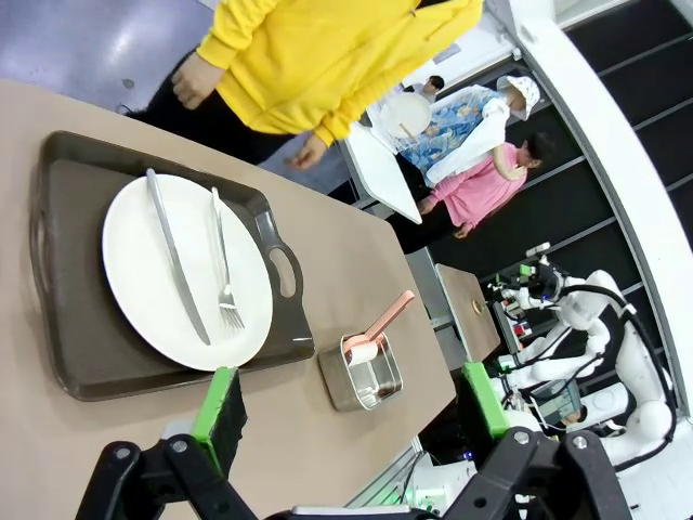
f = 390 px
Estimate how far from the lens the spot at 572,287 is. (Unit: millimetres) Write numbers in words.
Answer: nine hundred forty-two millimetres
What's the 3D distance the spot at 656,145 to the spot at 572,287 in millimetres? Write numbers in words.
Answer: three thousand one hundred twenty-nine millimetres
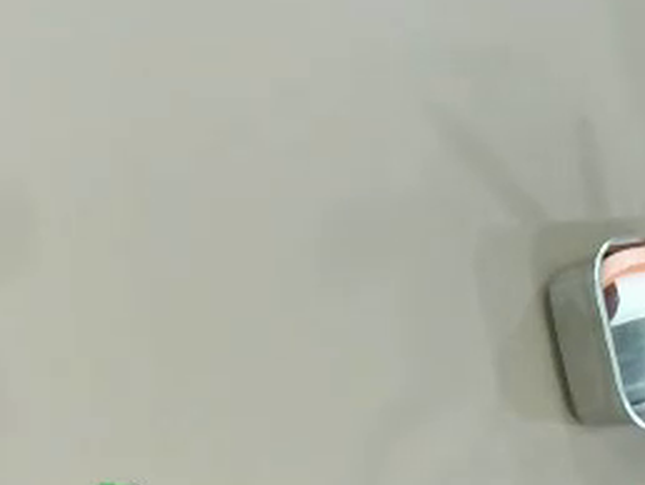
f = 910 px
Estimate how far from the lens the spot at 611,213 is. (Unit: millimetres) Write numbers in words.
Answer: six hundred sixty-three millimetres
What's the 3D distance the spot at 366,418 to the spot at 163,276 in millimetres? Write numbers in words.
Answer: one hundred thirty-nine millimetres
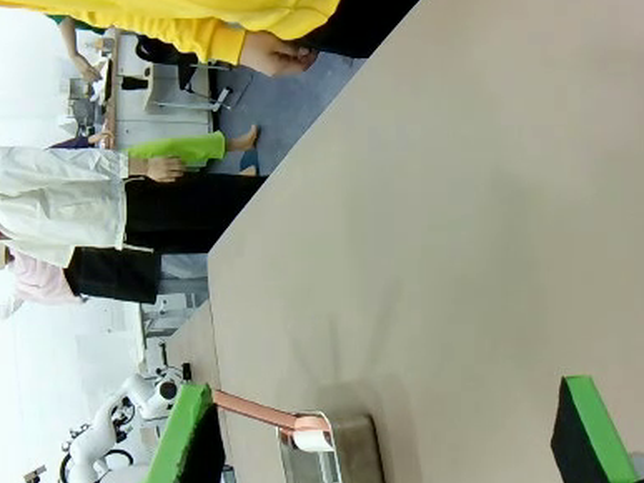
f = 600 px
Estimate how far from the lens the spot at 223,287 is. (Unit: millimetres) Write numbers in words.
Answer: one thousand one hundred sixty-three millimetres
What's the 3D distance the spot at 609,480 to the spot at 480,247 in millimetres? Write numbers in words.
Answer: three hundred eighty-eight millimetres
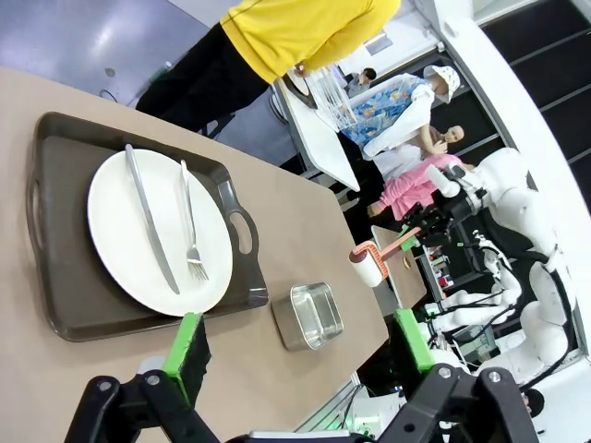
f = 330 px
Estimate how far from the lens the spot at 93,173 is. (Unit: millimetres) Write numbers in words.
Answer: three hundred ninety-five millimetres
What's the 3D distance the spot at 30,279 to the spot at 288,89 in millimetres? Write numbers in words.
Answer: one thousand three hundred eighty-six millimetres
